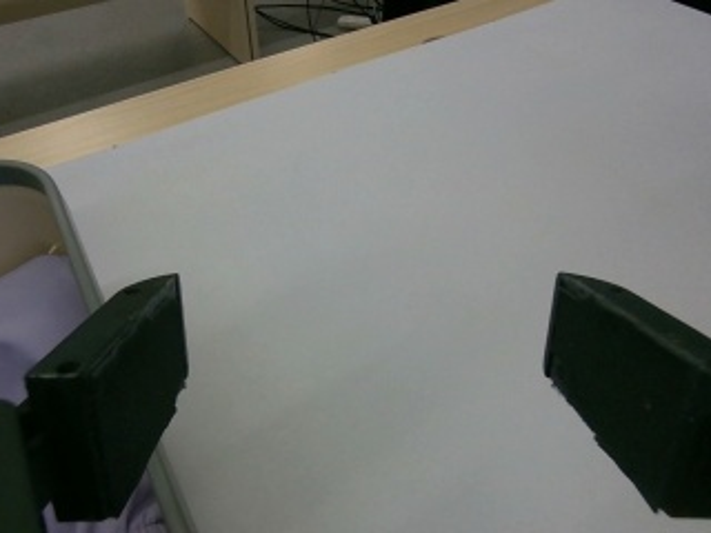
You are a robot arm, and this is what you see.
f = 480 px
Q: distance from camera to the surface at (147, 371)?
A: Roughly 3.1 in
Q: How far apart are the surface at (321, 323) and the surface at (147, 371) in real space, point to point?
A: Roughly 7.3 in
Q: Depth reading at the surface at (492, 141)?
A: Roughly 14.9 in
Q: The surface at (23, 85) nearer to the lens than the surface at (321, 323)?
A: No
